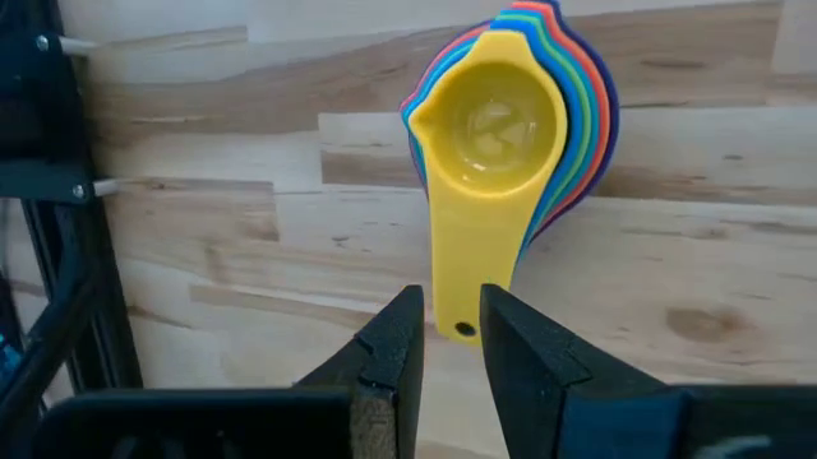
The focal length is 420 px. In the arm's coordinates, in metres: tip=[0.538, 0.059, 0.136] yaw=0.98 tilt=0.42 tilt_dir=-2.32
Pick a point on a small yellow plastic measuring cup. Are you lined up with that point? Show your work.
Small yellow plastic measuring cup: pixel (489, 119)
Going straight down, the gripper lands at: (506, 235)
Error right in the picture ≈ -0.012 m
Error up in the picture ≈ 0.044 m
Picture right, in the arm's axes = (cos(yaw), sin(yaw)) = (cos(0.98), sin(0.98)) = (0.557, 0.830)
Picture up, in the arm's axes = (-sin(yaw), cos(yaw)) = (-0.830, 0.557)
Move = error right × picture right + error up × picture up = -0.012 × (0.557, 0.830) + 0.044 × (-0.830, 0.557) = (-0.043, 0.015) m
Goal = tip + move = (0.538, 0.059) + (-0.043, 0.015) = (0.495, 0.074) m
Length of the move = √((-0.043)² + 0.015²) = 0.046 m
Lined up (within 0.02 m)? 0.046 ≥ 0.02, so no
